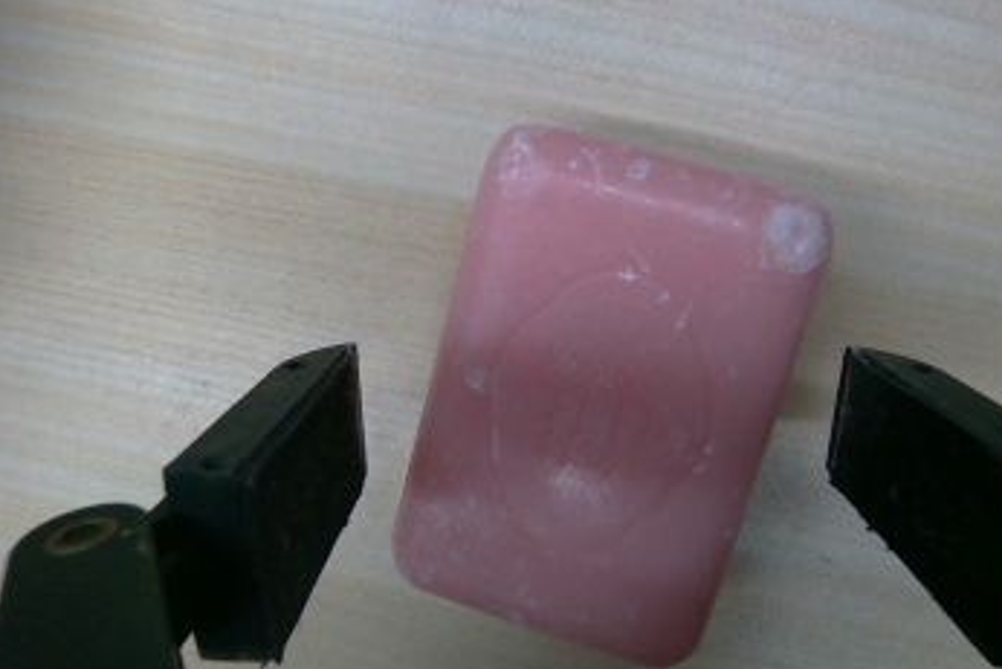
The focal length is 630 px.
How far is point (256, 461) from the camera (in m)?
0.06
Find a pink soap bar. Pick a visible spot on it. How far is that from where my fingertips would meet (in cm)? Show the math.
Where the fingertips would meet: at (590, 378), depth ≈ 11.2 cm
Pink soap bar: at (647, 262), depth ≈ 8.3 cm
Forward = object depth − fingertip depth = 8.3 − 11.2 = -2.9 cm
Right of the fingertips ≈ 0.5 cm
Down from the fingertips ≈ -1.7 cm
Straight-line distance = √(forward² + right² + down²) = √((-2.9)² + 0.5² + (-1.7)²) = 3.4 cm
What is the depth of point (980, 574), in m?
0.07
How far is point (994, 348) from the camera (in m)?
0.11
